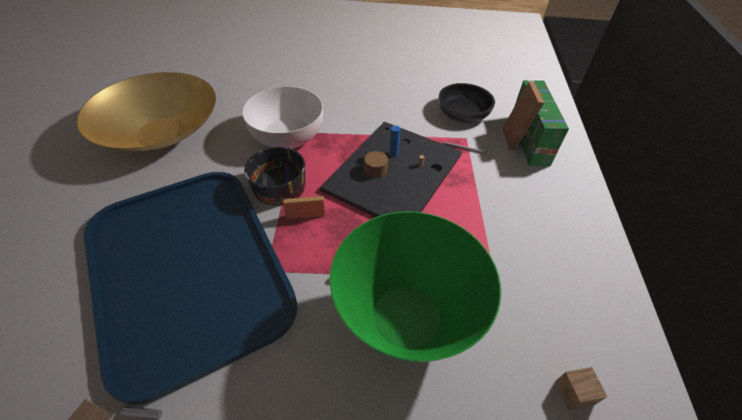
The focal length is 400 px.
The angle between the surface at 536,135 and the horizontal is 89 deg.
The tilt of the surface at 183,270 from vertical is 90 deg.
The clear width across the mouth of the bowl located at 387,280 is 16.4 cm.
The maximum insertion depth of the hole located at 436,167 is 0.7 cm.
